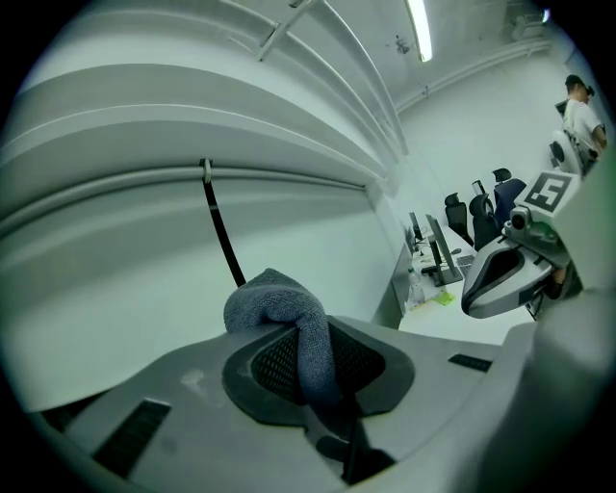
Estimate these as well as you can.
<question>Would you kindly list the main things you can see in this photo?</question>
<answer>There is a grey-blue cloth, a grey and black device, a black strap, monitors, dark chairs, a white desk, a square black-and-white marker and a person in a white top.</answer>
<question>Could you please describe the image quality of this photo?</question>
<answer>It is a wide-angle fisheye view with dark corners, a slight greenish tint and some softness in the details.</answer>
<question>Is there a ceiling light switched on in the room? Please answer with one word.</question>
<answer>Yes</answer>
<question>the depth at point column 335, row 263?</question>
<answer>about 84.7 cm</answer>
<question>Estimate how far from the lens the cloth @ column 314, row 349 is.</question>
<answer>about 8.5 cm</answer>
